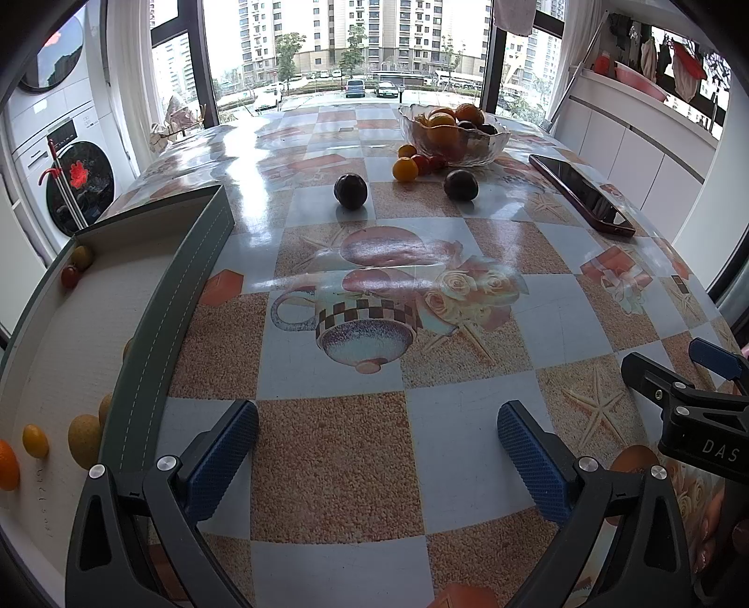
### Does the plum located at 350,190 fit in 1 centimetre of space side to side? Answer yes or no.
no

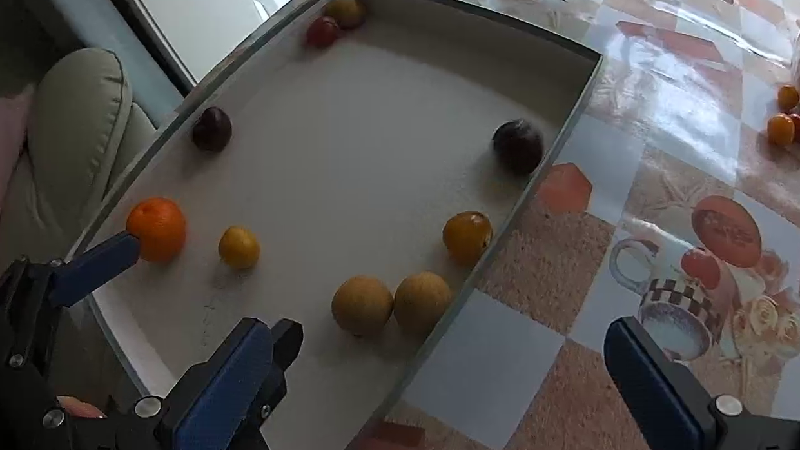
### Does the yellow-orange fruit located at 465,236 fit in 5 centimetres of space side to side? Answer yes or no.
yes

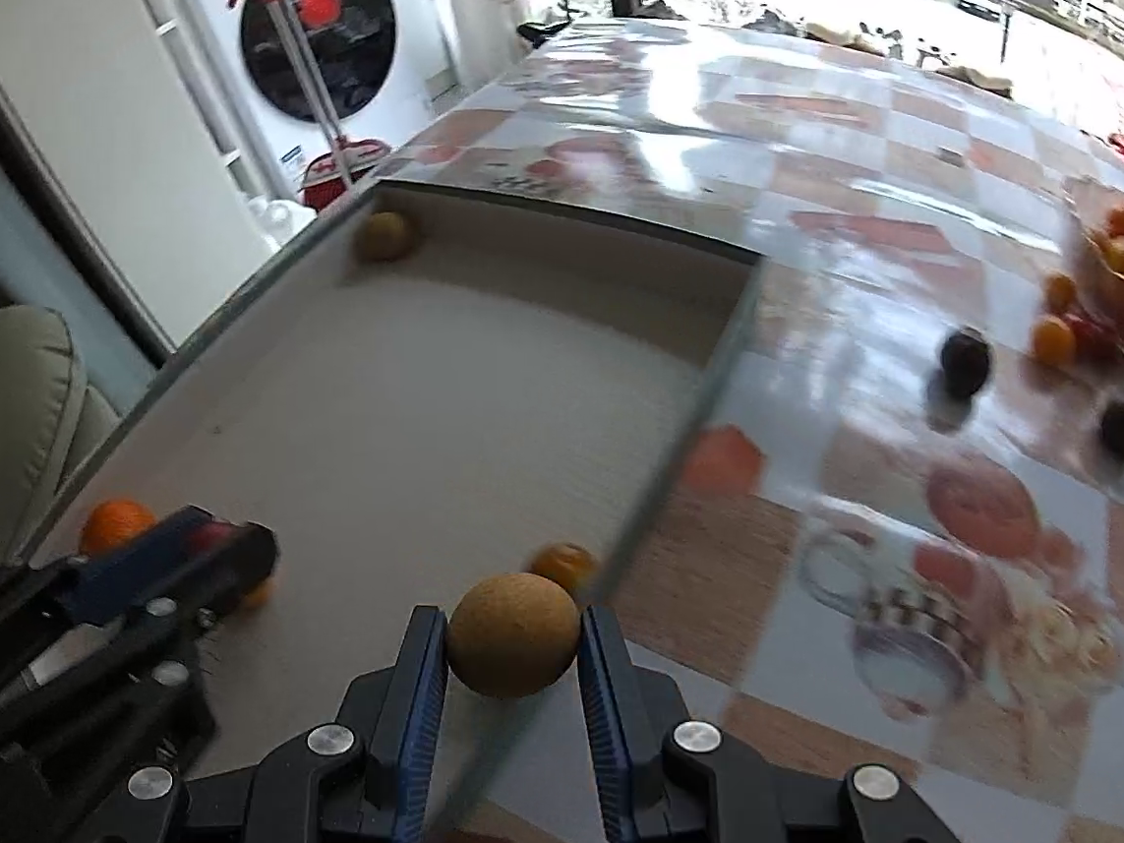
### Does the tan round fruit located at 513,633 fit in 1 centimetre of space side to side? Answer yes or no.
no

